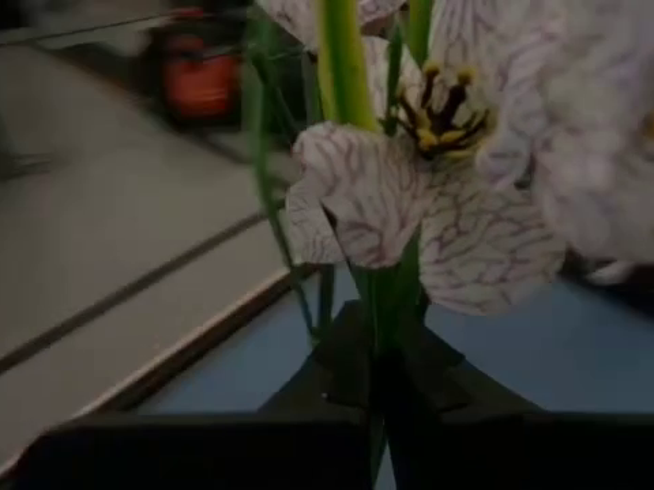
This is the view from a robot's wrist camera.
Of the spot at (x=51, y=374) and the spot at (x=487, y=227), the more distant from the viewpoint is the spot at (x=51, y=374).
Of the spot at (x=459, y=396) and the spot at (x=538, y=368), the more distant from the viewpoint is the spot at (x=538, y=368).
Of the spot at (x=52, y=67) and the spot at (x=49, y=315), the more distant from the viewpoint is the spot at (x=52, y=67).
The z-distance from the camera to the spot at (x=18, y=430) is 1.32 meters.
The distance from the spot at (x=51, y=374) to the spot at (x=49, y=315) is 0.29 meters.
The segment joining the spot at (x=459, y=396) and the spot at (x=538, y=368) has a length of 0.54 meters.
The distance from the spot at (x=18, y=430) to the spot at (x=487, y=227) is 1.66 meters.
